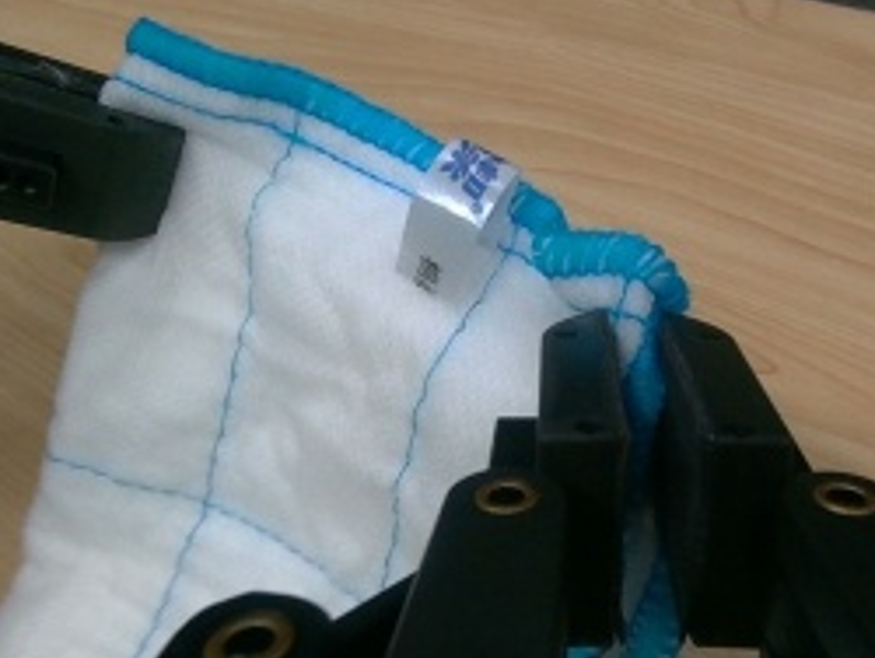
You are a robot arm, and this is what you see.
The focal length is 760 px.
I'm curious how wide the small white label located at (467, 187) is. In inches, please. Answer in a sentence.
The width across the small white label located at (467, 187) works out to 0.5 inches.
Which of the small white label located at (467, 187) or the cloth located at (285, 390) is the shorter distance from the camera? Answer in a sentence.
In the comparison between the small white label located at (467, 187) and the cloth located at (285, 390), the closer to the camera is the small white label.
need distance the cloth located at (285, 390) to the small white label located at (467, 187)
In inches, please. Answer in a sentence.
Between the cloth located at (285, 390) and the small white label located at (467, 187), the distance is 2.1 inches.
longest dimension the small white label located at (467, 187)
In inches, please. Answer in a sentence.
From one end to the other, the small white label located at (467, 187) is roughly 0.8 inches.
